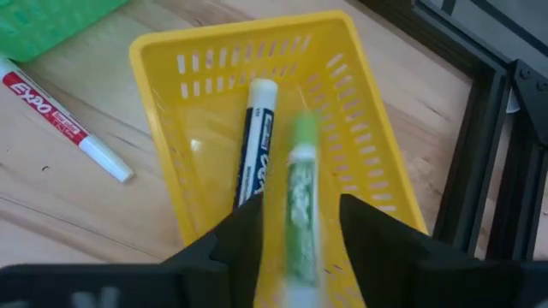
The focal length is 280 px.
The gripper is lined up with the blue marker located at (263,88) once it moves 1.8 centimetres left and 3.5 centimetres up.
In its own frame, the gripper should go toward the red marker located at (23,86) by 14.2 centimetres left and 3.9 centimetres up.
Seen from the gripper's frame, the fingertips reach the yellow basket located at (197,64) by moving 5.0 centimetres left, 5.0 centimetres up and 5.3 centimetres forward.
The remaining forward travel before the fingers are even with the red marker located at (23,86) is 5.1 centimetres.
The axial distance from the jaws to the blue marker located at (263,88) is 7.6 centimetres.
